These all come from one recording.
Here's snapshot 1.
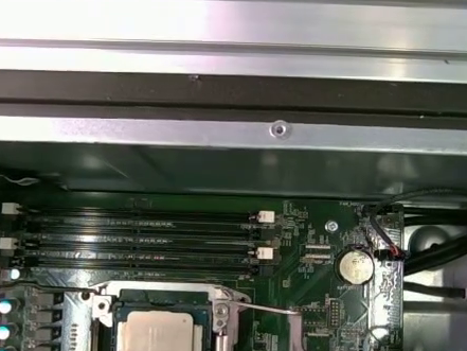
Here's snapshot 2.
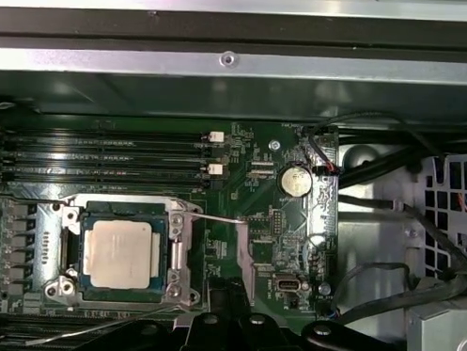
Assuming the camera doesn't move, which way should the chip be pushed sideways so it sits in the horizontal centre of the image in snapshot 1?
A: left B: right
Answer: B
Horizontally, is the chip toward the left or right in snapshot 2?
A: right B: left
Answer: B
